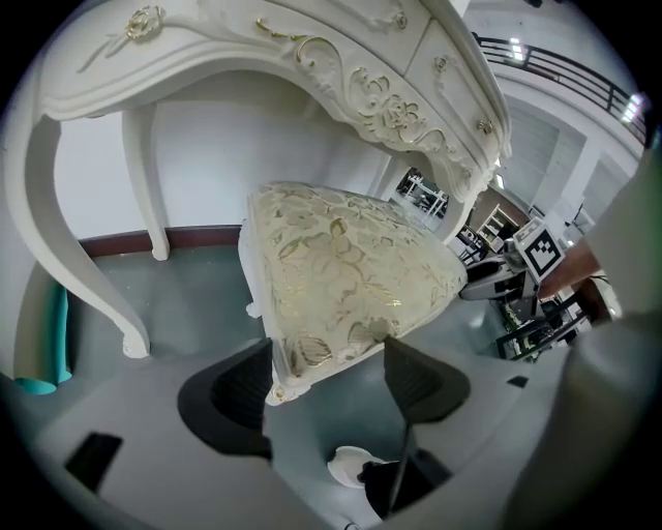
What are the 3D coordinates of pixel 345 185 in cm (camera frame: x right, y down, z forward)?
(7.9, -36.5, 66.7)

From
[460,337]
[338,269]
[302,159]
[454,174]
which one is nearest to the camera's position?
[338,269]

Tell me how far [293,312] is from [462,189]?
1.410ft

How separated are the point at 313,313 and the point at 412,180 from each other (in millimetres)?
5796

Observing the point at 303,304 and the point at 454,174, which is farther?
the point at 454,174

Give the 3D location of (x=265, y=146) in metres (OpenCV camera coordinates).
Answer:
(-0.207, -0.390, 0.419)

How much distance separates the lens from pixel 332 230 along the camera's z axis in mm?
121

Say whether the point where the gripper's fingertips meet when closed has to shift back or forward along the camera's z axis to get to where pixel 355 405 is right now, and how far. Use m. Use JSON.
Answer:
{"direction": "forward", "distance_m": 0.272}

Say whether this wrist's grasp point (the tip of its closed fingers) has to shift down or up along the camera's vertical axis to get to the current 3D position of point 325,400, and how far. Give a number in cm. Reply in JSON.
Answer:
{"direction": "down", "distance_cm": 33.7}

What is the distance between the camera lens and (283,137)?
0.418m

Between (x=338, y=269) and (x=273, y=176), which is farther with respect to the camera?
(x=273, y=176)

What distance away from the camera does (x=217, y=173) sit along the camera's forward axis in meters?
0.414

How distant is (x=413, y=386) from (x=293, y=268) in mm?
91

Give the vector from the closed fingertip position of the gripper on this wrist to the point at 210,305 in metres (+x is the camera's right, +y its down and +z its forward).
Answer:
(-0.405, 0.082, 0.337)

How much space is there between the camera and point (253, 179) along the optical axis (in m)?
0.491

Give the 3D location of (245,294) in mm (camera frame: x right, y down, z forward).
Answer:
(-301, 104, 526)

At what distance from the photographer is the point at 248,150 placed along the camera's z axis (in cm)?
40.7

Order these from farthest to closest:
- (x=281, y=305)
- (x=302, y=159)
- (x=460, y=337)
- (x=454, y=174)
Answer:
(x=460, y=337) → (x=302, y=159) → (x=454, y=174) → (x=281, y=305)

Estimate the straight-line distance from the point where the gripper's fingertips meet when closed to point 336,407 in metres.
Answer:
0.442

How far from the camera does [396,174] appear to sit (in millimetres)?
587

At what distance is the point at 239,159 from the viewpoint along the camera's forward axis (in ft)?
1.364

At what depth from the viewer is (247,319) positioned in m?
0.469

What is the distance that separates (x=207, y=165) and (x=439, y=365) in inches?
25.73

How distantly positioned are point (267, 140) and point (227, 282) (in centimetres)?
51.5

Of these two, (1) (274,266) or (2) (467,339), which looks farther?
(2) (467,339)

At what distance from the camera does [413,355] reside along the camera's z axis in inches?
2.37

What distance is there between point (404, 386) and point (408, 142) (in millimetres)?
264
